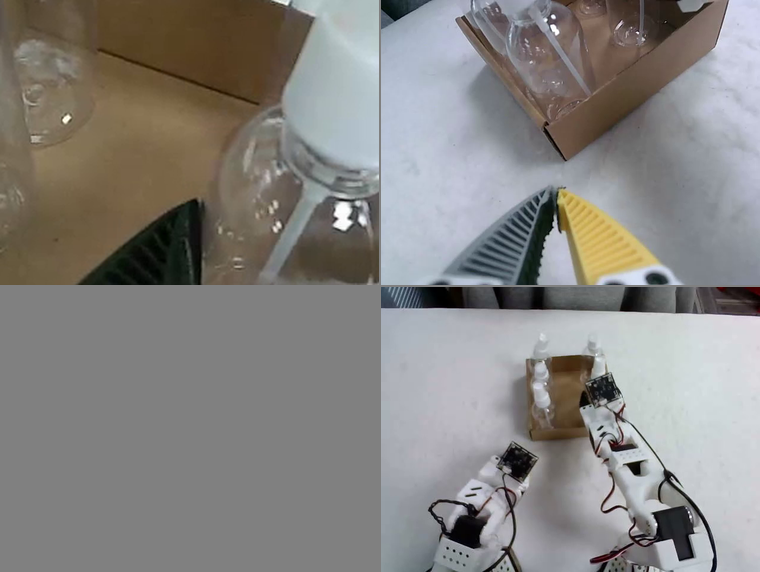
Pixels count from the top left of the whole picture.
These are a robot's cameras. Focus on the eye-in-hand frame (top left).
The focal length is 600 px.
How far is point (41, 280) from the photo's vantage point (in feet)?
0.67

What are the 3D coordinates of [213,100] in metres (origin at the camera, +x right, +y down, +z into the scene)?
(0.010, -0.018, 0.255)

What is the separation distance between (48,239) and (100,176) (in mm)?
29

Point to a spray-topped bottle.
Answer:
(337, 205)

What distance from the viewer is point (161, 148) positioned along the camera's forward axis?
23.9 centimetres

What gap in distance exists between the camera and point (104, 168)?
231 millimetres

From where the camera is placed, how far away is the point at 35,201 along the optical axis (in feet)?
0.71

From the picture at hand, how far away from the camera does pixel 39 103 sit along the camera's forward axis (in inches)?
8.84

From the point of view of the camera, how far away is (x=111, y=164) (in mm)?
232

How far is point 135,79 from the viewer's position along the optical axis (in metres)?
0.26

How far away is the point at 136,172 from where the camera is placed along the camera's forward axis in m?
0.23

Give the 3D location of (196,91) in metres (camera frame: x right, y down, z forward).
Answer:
(0.003, -0.022, 0.256)
